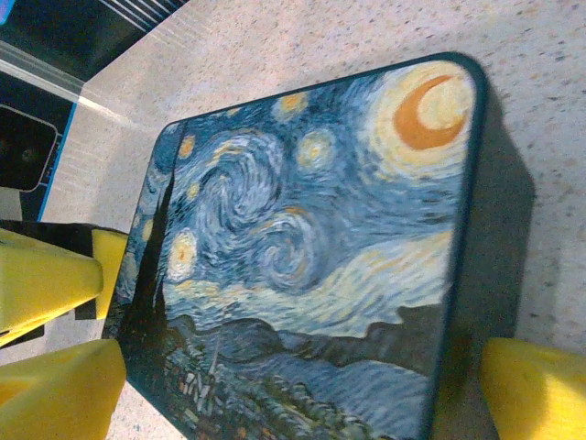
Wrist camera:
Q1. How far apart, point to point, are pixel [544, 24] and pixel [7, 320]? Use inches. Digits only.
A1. 9.6

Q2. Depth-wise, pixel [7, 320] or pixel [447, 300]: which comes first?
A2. pixel [447, 300]

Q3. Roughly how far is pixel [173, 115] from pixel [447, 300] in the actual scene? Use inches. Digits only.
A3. 14.4

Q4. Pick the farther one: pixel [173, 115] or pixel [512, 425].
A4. pixel [173, 115]

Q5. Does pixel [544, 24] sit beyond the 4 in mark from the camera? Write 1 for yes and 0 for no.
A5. 1

